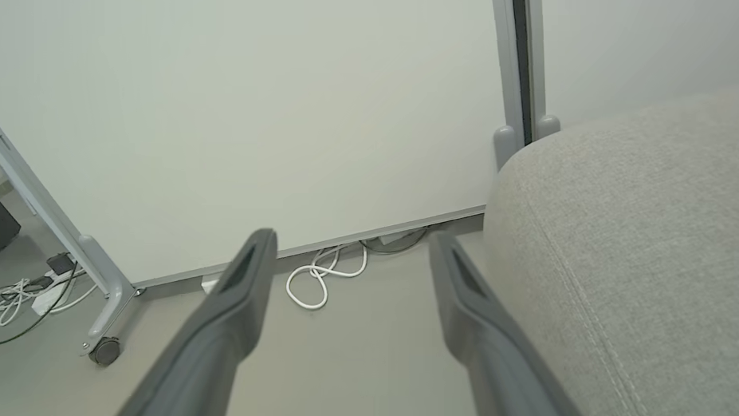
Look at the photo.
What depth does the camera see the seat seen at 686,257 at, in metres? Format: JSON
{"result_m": 0.239}
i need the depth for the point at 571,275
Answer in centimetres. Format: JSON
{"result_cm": 28.2}
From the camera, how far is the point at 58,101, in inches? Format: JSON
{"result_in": 28.2}
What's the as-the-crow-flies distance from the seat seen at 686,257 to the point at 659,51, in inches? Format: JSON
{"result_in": 23.1}
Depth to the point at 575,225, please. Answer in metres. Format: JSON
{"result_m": 0.312}
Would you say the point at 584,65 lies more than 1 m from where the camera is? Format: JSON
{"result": false}
